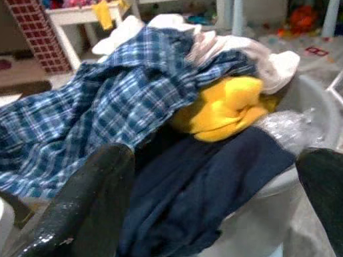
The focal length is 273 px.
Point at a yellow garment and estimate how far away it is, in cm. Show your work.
Location: (225, 104)
Edges: (184, 132), (262, 86)
Size in the image = sqrt((262 - 184)**2 + (132 - 86)**2) = 91 px
Real size ~ 11.9 cm
Depth = focal length * real size / size in the image = 273 * 11.9 / 91 = 35.7 cm
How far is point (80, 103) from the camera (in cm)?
31.6
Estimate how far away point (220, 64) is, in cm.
35.6
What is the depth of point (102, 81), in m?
0.317
